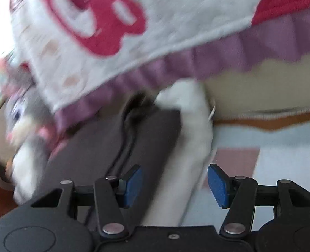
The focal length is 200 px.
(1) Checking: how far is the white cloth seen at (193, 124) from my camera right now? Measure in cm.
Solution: I'd say 23.9 cm.
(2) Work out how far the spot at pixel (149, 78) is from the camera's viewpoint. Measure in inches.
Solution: About 11.8 in from the camera.
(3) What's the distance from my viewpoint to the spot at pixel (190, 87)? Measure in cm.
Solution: Maybe 24.8 cm.
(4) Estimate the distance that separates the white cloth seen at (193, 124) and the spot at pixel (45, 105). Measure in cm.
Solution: Best guess: 39.4 cm.
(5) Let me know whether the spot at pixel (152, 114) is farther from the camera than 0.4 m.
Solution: nope
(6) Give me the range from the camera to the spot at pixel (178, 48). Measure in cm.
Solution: The depth is 22.5 cm.
